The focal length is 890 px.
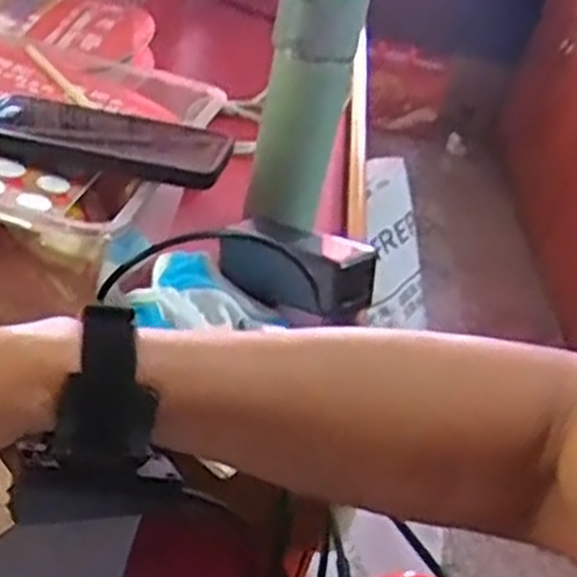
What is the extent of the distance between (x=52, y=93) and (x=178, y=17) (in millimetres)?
1062

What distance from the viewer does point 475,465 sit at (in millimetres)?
349

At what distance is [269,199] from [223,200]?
3.25 inches

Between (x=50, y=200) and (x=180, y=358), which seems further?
(x=50, y=200)

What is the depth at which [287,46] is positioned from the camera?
77.8 centimetres

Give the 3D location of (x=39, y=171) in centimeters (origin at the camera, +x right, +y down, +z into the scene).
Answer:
(-15.8, -7.4, 56.2)

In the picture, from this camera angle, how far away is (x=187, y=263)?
30.05 inches

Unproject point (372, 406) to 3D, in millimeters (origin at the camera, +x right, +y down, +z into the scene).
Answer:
(32, 45, 342)

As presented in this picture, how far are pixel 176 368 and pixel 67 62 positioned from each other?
0.518m

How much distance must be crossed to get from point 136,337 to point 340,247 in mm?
422

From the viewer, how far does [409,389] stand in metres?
0.339

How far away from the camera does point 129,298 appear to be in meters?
0.648

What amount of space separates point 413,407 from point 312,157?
0.515 meters

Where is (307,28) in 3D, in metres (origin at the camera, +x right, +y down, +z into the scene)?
(0.014, -0.215, 0.768)

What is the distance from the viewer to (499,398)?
338mm

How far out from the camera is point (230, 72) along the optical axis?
1606 mm

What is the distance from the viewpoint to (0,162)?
0.554 metres

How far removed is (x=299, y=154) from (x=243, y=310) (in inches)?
7.53

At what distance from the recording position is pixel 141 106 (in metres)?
0.719
